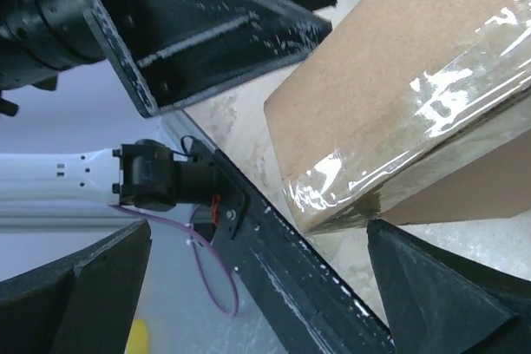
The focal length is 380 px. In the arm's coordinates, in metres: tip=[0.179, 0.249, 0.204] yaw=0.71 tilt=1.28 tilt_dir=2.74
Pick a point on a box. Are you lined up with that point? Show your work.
Box: pixel (447, 113)
Spot straight below the gripper: (493, 223)
Error right in the picture: about 0.076 m (as if seen from straight overhead; perspective puts the point's pixel left of the landing spot)
Error up in the picture: about 0.023 m
Picture right, in the arm's axes = (cos(yaw), sin(yaw)) = (cos(0.71), sin(0.71)) = (0.758, 0.652)
Picture up, in the arm's axes = (-sin(yaw), cos(yaw)) = (-0.652, 0.758)
Move = error right * picture right + error up * picture up = 0.076 * (0.758, 0.652) + 0.023 * (-0.652, 0.758) = (0.043, 0.067) m
Goal = tip + move = (0.179, 0.249) + (0.043, 0.067) = (0.222, 0.316) m
Distance to move = sqrt(0.043^2 + 0.067^2) = 0.080 m
Lined up (within 0.02 m)? 0.080 >= 0.02, so no
